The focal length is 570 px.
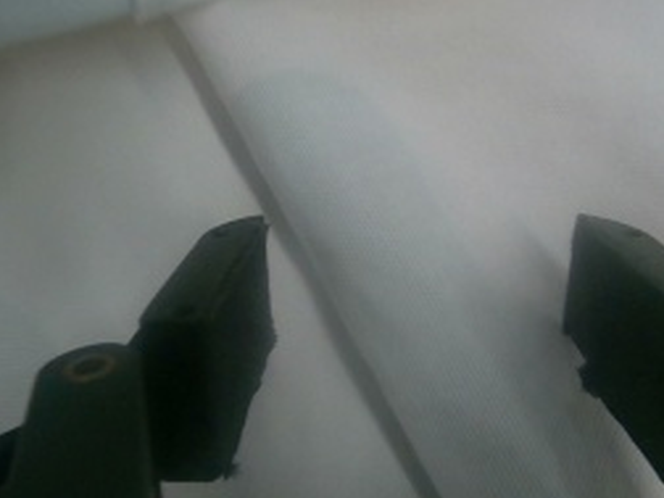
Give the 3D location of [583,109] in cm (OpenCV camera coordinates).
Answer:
(6.3, -3.5, 13.7)

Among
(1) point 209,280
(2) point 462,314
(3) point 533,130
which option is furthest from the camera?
(3) point 533,130

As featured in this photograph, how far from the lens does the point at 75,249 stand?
0.121m

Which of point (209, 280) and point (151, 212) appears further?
point (151, 212)

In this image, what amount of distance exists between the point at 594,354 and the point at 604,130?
6.8 cm

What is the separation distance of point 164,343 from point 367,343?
1.81 inches

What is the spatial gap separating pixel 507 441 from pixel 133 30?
124mm

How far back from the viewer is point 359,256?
0.360 feet

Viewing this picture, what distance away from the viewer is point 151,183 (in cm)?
12.3

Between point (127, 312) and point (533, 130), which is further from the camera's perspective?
point (533, 130)

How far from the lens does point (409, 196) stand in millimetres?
119

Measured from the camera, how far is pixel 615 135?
13.3cm

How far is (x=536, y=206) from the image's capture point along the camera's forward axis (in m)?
0.124

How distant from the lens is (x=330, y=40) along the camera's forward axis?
13.6cm

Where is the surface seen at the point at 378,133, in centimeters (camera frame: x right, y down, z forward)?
(1.0, -2.6, 12.6)

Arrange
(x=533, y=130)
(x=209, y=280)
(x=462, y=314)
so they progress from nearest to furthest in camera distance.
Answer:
(x=209, y=280) < (x=462, y=314) < (x=533, y=130)

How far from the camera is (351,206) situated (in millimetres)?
114

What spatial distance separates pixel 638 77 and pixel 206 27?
0.359ft

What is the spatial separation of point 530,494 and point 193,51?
116 millimetres

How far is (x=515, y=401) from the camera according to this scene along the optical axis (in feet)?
0.317

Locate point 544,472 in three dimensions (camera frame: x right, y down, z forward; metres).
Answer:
(0.035, 0.037, 0.094)

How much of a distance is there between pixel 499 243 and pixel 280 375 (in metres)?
0.052
